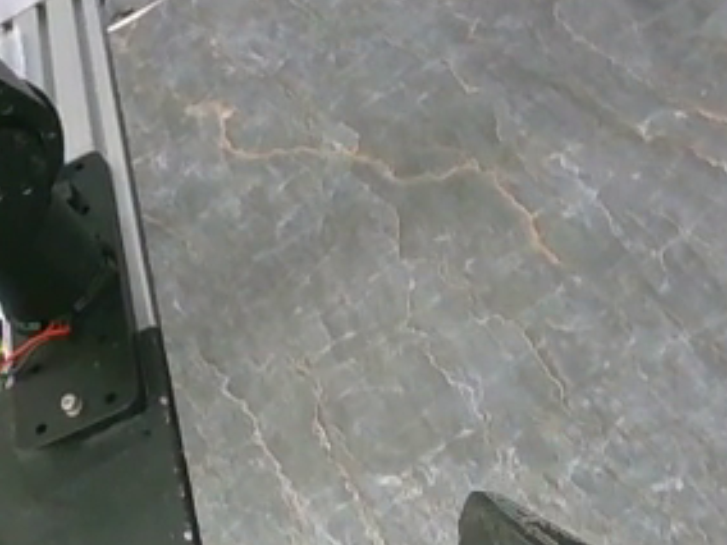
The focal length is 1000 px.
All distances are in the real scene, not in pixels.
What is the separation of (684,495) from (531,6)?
28.5 cm

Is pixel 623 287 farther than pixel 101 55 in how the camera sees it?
No

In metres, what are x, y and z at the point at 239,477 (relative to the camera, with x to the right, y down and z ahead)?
(-0.054, 0.089, 0.430)

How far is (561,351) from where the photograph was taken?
0.419 metres

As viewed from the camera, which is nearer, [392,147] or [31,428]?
[31,428]

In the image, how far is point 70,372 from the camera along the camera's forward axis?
0.488 m

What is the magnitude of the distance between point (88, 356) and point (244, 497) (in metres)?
0.123

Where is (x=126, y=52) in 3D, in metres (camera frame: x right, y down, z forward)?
(-0.158, -0.146, 0.665)

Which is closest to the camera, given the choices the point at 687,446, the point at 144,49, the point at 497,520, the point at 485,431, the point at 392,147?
the point at 497,520

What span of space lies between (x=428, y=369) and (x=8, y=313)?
22.4cm

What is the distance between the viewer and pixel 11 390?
1.639 ft

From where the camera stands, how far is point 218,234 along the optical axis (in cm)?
52.9

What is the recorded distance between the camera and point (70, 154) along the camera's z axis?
2.027ft

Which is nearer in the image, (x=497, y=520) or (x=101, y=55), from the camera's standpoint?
(x=497, y=520)

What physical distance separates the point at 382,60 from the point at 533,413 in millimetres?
242

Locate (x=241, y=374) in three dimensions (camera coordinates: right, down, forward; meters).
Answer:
(-0.057, 0.048, 0.465)

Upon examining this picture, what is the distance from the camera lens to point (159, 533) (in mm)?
423

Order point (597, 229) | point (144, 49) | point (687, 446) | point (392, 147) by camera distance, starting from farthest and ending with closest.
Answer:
point (144, 49) → point (392, 147) → point (597, 229) → point (687, 446)

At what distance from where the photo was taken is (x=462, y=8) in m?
0.572

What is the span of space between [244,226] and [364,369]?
123mm

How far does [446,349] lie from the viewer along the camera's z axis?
1.433ft

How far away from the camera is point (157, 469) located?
445 millimetres

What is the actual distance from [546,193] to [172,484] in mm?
212
